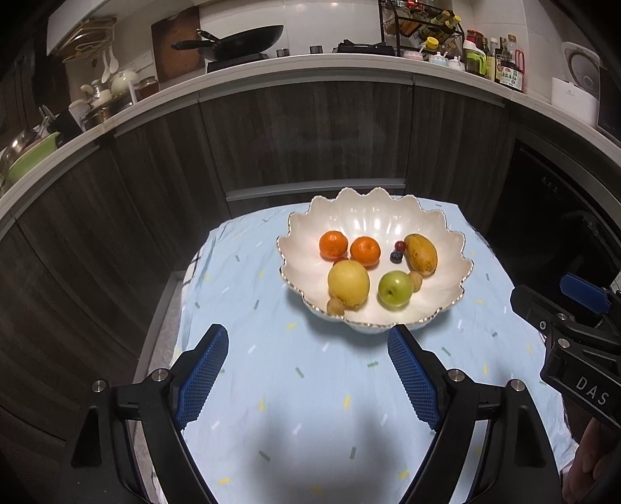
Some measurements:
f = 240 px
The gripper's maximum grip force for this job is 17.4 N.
- Straight-line distance, the scalloped white bowl at column 373, row 217 to the mango at column 421, row 254?
- 0.122 m
- I'd like the distance from the camera to the pale blue cloth at column 295, row 388.
- 0.249 m
- Estimate the camera's range to the small brown fruits at column 336, row 306.
- 0.283 m
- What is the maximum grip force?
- 17.4 N
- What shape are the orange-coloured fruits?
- Round
- What is the depth value of the mango at column 421, row 254?
- 0.324 m
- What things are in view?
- A bowl of fruit on a cloth-covered table, with gripper fingers in front and a kitchen counter holding a pan and bottles behind.
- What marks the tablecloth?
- It has small scattered dashes in yellow, white and grey.
